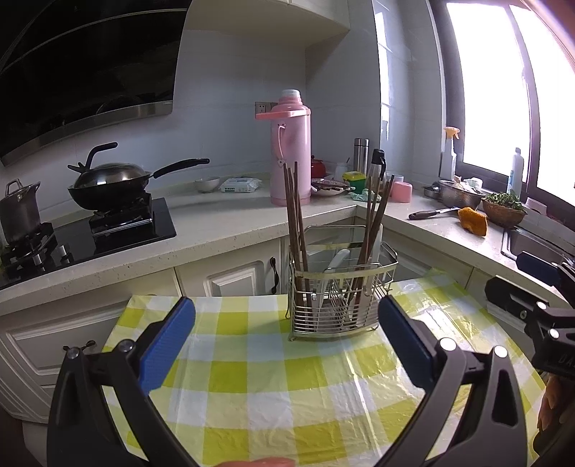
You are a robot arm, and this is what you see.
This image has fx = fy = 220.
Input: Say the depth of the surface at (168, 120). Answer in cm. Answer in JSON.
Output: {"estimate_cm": 77.7}
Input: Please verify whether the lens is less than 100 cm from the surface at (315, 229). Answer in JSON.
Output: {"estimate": true}
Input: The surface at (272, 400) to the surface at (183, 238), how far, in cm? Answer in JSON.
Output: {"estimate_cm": 39.6}
